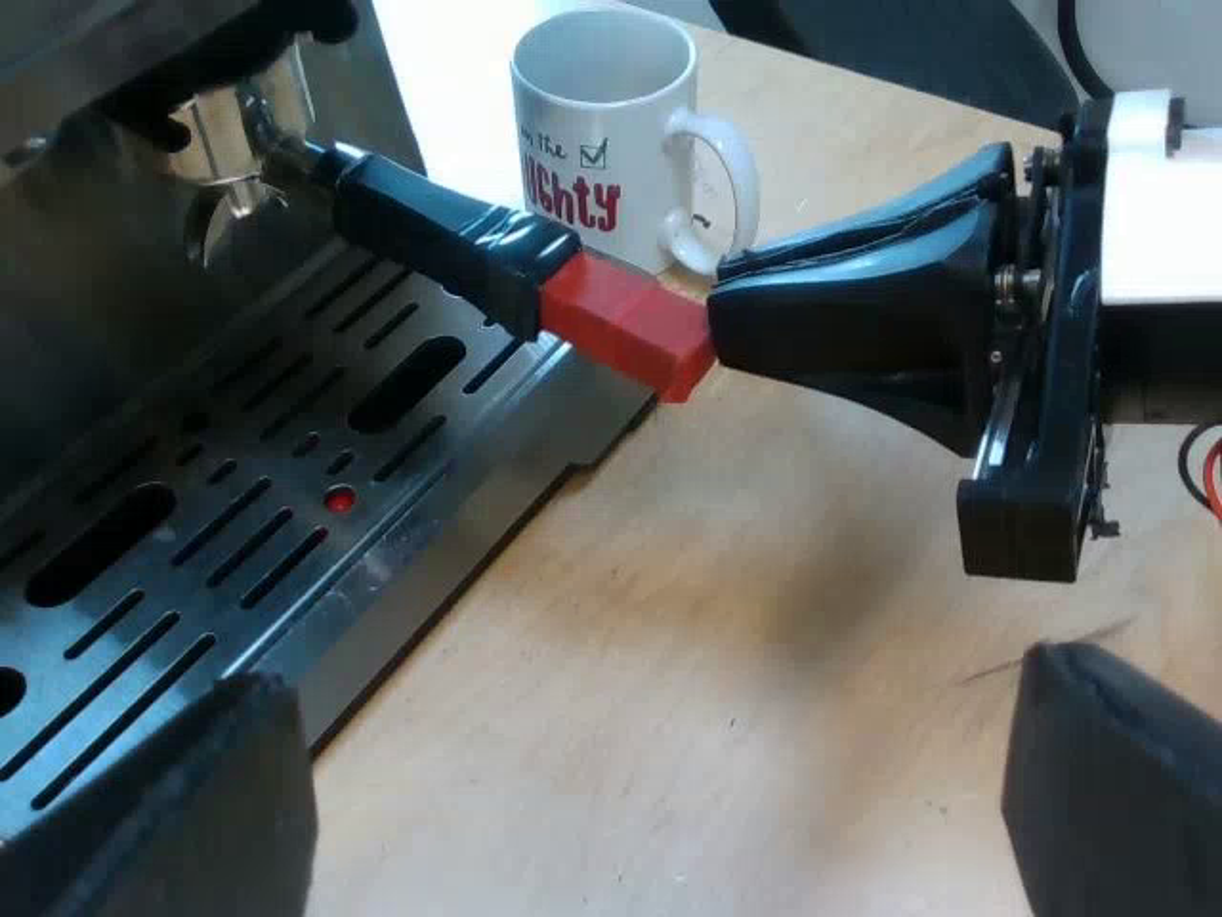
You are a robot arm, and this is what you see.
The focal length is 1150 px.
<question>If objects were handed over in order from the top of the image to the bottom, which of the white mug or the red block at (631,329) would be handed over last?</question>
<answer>the red block</answer>
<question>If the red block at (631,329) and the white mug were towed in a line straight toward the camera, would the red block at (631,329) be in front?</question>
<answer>yes</answer>
